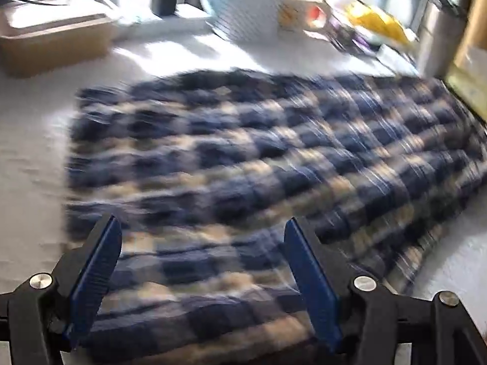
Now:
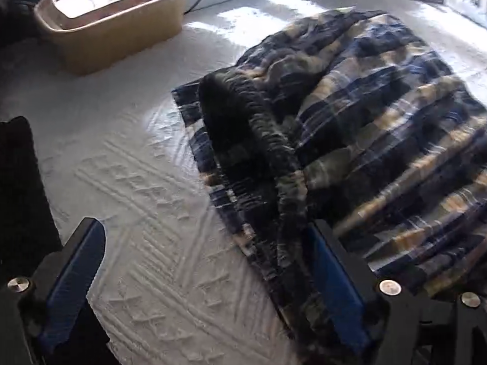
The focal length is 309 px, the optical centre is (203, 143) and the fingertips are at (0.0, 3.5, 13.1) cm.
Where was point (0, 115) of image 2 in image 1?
out of view
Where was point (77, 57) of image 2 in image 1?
[13, 62]
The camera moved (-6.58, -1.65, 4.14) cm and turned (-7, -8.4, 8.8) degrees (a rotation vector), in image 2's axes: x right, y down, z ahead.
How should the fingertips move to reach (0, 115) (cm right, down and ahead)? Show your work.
Match in image 1: out of view, so can't triangulate
Depth ≈ 25.5 cm
Right of the camera ≈ -20.0 cm
Down from the camera ≈ -2.7 cm
Offset = (right, down, depth) - fingertips = (-20.0, -2.7, 25.5) - (0.0, 3.5, 13.1) = (-20.0, -6.2, 12.4) cm
Between the fingers? no
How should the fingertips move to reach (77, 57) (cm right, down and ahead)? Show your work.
Match in image 1: (13, 62)
Lens distortion: too large to triangulate
Depth ≈ 27.1 cm
Right of the camera ≈ -12.2 cm
Down from the camera ≈ -8.2 cm
Offset = (right, down, depth) - fingertips = (-12.2, -8.2, 27.1) - (0.0, 3.5, 13.1) = (-12.2, -11.7, 14.0) cm
Between the fingers? no
